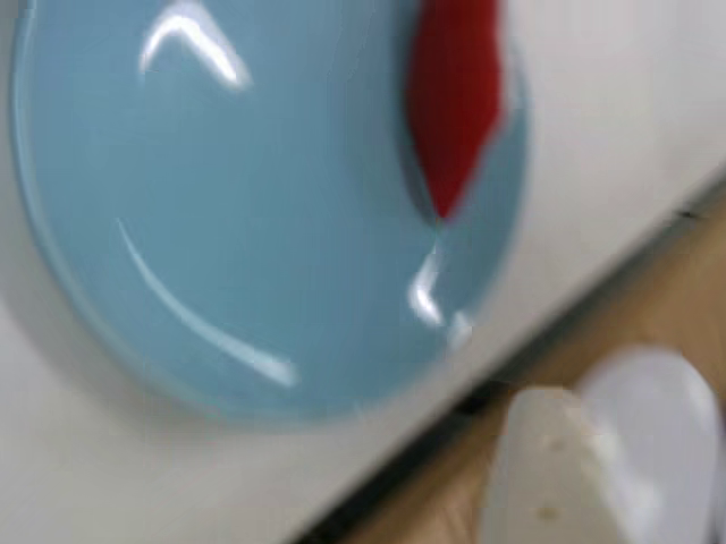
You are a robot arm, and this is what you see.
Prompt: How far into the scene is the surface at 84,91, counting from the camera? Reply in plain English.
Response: The surface at 84,91 sits about 214 mm away.

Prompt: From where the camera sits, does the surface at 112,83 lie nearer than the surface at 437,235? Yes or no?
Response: yes

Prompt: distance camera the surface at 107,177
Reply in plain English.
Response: 221 mm, roughly.

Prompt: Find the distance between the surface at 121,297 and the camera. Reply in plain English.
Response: The camera is 224 mm from the surface at 121,297.

